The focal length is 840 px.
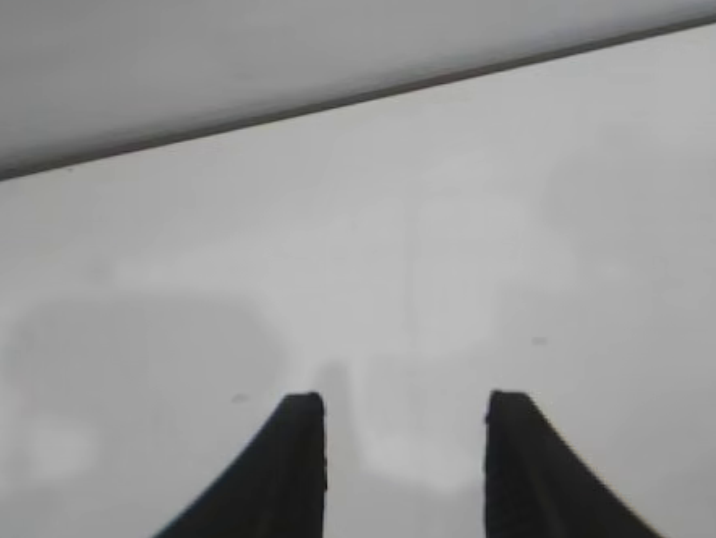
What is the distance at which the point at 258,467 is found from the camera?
0.320 feet

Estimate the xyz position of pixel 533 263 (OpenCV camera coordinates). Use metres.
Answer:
(0.063, -0.002, 0.298)

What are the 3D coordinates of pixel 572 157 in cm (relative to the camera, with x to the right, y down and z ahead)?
(8.0, -4.2, 30.9)

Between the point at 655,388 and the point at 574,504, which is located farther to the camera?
the point at 655,388

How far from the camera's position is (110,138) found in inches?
11.83

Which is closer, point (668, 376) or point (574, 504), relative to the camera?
point (574, 504)

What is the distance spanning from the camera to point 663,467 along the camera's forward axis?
0.938 feet

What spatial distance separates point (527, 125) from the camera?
0.31 meters

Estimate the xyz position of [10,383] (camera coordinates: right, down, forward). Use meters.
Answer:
(-0.108, 0.036, 0.271)

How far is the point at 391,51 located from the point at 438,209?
6.1 cm

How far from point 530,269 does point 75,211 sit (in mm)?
157

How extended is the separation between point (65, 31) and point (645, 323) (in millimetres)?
213

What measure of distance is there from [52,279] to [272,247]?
7.1cm

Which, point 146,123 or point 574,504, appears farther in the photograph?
point 146,123

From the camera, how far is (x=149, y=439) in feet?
0.89

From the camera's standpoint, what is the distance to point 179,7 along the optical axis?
0.25 m

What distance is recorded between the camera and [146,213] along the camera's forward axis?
0.29 m

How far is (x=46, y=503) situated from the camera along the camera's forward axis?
0.867ft

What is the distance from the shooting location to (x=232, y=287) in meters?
0.28

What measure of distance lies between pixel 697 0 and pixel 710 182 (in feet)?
0.25
